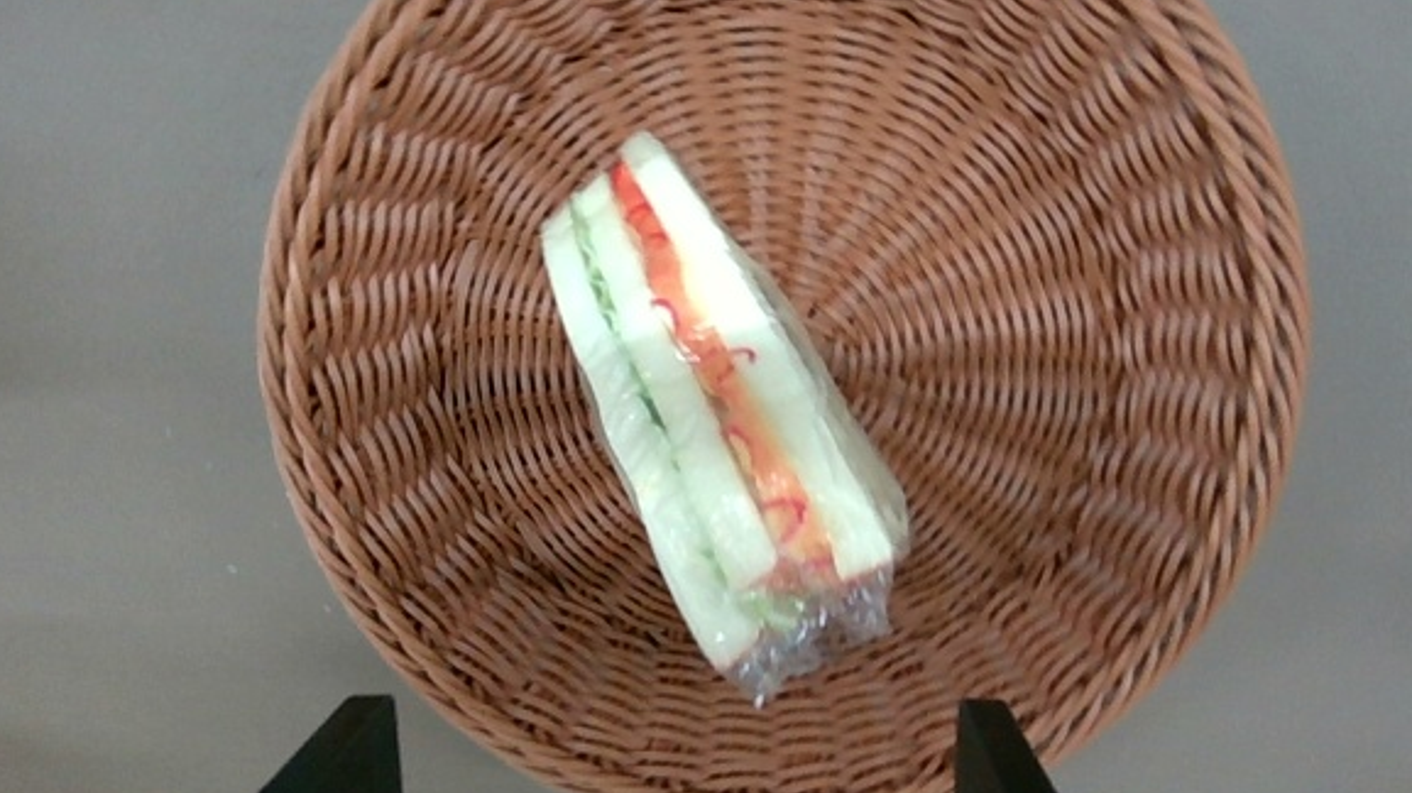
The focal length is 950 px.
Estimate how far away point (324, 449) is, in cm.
27.7
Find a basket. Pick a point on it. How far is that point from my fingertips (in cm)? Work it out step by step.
Where the fingertips would meet: at (685, 713), depth ≈ 16.3 cm
Basket: at (948, 96), depth ≈ 28.6 cm
Forward = object depth - fingertip depth = 28.6 - 16.3 = 12.3 cm
Right of the fingertips ≈ 7.0 cm
Down from the fingertips ≈ -14.7 cm
Total distance = √(forward² + right² + down²) = √(12.3² + 7.0² + (-14.7)²) = 20.4 cm
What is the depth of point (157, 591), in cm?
34.2
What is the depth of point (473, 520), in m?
0.316
